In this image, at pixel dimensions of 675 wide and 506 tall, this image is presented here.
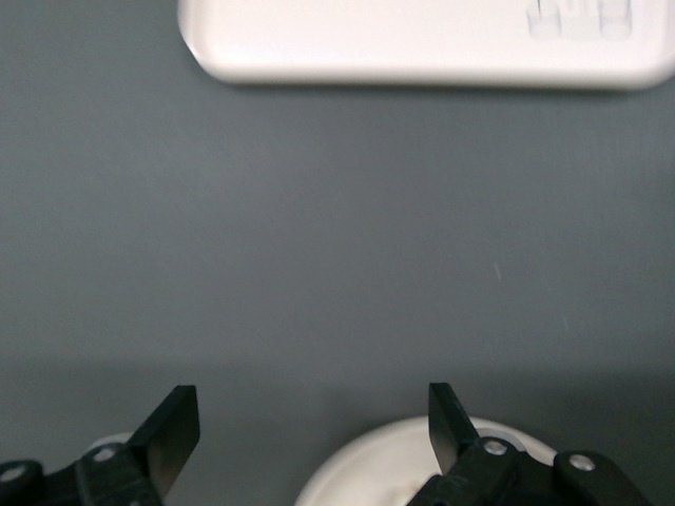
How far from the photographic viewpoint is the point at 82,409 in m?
0.285

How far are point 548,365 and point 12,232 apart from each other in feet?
1.232

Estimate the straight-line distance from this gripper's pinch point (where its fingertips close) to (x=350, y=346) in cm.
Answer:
10.0

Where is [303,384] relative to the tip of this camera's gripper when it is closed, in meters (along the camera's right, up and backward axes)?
(-0.014, -0.020, -0.102)

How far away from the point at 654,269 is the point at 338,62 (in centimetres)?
23.1

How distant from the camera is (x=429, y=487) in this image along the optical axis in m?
0.085

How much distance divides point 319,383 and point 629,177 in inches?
9.00

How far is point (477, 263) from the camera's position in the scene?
0.253m

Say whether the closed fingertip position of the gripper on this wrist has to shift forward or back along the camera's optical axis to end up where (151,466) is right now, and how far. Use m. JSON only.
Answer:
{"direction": "back", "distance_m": 0.049}

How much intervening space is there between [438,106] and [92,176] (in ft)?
0.788

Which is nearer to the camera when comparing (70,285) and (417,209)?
(417,209)

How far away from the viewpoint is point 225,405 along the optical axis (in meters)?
0.272

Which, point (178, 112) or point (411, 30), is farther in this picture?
point (178, 112)

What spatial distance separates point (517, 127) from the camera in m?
0.251

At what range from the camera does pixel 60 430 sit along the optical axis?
0.940 feet

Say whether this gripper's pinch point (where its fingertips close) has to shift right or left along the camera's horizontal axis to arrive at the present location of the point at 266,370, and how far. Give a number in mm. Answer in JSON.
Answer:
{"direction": "left", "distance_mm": 39}

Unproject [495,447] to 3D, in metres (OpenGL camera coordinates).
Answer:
(0.040, -0.049, -0.105)

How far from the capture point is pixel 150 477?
0.374 ft

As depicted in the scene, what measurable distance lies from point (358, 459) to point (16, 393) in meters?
0.248

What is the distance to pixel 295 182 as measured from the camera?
267mm

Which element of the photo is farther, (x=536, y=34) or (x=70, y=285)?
(x=70, y=285)

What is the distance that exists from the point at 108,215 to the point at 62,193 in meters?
0.039

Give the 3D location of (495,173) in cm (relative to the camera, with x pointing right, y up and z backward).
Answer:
(9.6, 5.2, -25.2)

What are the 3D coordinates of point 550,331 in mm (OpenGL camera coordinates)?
(128, -45, -248)

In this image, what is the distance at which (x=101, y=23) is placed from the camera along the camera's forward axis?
284 mm
